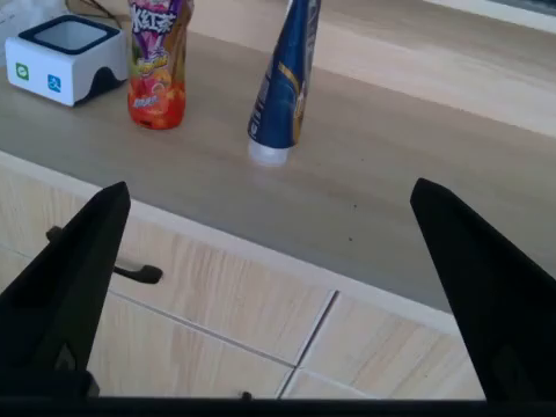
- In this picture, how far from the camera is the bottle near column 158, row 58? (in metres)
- I'd say 0.374 metres.
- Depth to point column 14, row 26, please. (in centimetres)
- Roughly 47.7 centimetres from the viewpoint.
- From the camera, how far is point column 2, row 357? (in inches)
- Somewhere near 2.3 inches.
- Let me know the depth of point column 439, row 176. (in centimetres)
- Depth: 49.4 centimetres.
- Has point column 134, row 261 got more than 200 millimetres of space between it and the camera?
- Yes.
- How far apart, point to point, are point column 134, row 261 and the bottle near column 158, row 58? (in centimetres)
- ~20.7 centimetres
